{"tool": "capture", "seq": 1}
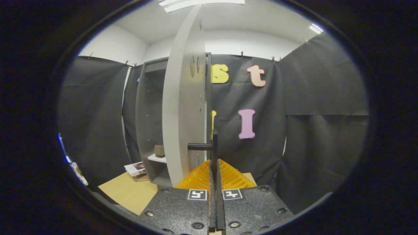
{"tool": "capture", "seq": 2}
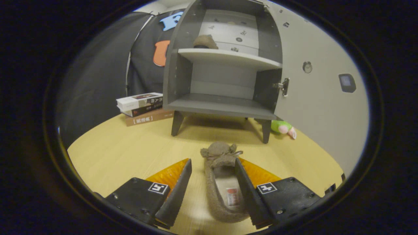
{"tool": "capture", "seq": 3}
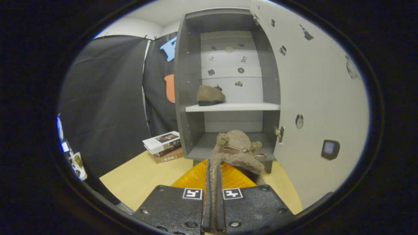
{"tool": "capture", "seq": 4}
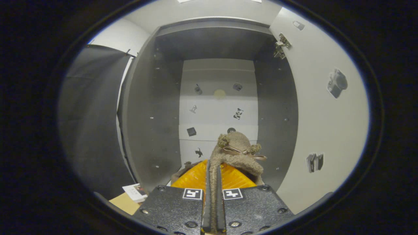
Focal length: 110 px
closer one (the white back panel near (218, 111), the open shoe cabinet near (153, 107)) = open shoe cabinet
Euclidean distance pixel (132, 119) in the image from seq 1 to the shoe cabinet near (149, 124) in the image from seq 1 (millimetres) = 641
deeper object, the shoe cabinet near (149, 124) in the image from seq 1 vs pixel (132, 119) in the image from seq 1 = pixel (132, 119) in the image from seq 1
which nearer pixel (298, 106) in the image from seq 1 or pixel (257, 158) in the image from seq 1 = pixel (298, 106) in the image from seq 1
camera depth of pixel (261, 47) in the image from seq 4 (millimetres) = 268
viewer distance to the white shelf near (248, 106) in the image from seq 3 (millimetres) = 317
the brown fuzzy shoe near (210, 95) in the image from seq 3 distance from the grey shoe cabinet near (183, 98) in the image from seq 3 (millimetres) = 98
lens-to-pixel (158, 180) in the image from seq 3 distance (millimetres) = 341
